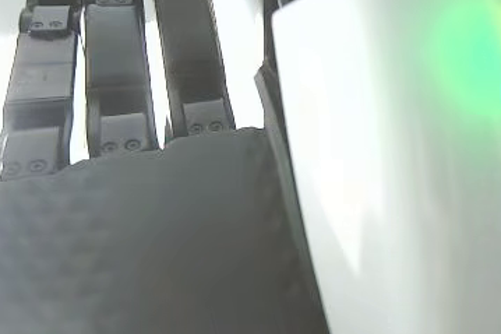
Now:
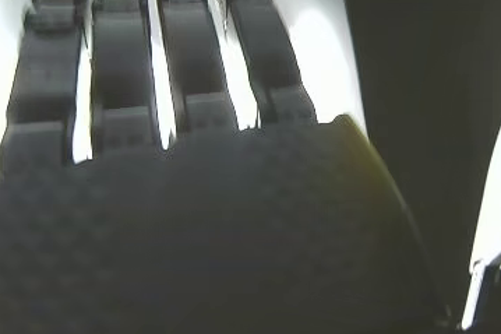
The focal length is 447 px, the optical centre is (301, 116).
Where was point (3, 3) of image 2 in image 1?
out of view
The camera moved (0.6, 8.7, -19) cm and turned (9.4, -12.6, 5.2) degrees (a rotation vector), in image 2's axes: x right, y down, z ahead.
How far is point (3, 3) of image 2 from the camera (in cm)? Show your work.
Match in image 1: out of view, so can't triangulate
Depth by eye ~ 35.6 cm
